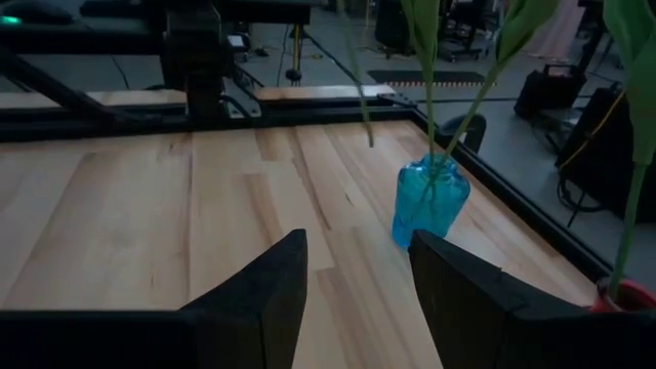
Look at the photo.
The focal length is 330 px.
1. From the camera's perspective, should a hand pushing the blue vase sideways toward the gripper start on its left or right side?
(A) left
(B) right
B
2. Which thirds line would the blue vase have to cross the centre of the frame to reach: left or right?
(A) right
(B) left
B
